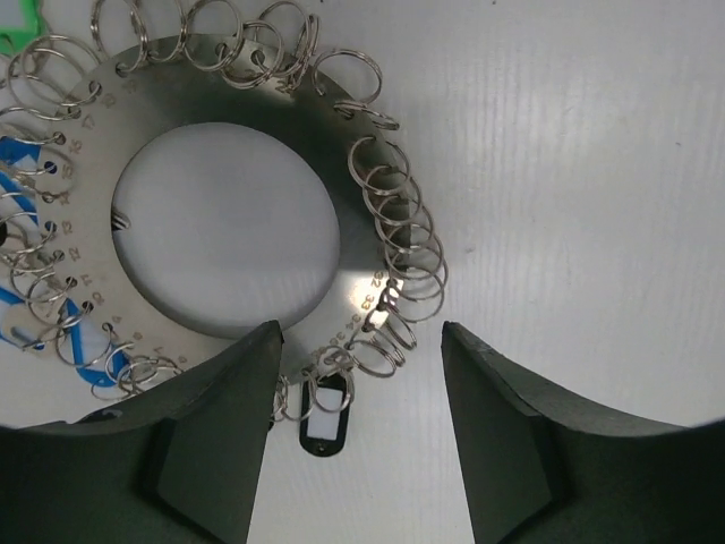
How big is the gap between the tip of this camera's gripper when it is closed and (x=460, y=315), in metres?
0.051

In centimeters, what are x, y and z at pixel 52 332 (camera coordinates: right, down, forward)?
(-13.2, 2.3, 18.5)

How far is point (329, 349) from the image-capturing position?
18.8 centimetres

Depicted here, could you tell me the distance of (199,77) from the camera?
142mm

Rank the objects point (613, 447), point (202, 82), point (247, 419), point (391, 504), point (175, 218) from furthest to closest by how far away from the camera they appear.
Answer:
point (391, 504)
point (175, 218)
point (202, 82)
point (247, 419)
point (613, 447)

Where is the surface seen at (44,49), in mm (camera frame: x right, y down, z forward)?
(-99, -71, 137)

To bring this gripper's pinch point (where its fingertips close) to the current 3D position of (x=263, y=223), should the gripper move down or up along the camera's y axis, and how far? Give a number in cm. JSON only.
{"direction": "up", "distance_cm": 3.7}

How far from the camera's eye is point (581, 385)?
196mm

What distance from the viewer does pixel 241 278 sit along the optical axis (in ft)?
0.569

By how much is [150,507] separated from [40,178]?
14.3 centimetres

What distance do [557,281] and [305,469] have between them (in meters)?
0.148

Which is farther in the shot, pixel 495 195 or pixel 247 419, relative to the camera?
pixel 495 195

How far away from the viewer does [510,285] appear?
0.175 meters

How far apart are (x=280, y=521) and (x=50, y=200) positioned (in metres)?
0.189

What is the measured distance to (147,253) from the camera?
169mm

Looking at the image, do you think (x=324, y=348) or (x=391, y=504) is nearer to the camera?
(x=324, y=348)

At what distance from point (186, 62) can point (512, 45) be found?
0.103 m

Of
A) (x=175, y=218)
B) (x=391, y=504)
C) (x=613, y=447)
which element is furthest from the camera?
(x=391, y=504)

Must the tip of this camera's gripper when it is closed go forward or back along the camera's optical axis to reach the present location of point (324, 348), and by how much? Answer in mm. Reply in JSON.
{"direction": "forward", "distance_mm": 38}

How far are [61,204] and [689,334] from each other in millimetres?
253

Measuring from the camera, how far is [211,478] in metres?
0.084

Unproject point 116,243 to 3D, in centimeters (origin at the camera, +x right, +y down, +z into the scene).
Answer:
(-9.4, -1.4, 16.7)

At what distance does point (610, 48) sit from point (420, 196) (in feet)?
0.246

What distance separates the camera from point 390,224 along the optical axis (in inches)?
6.44

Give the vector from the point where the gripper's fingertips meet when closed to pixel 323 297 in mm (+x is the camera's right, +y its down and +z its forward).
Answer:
(-15, -10, 27)

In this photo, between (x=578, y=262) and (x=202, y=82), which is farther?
(x=578, y=262)

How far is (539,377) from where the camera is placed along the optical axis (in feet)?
0.315
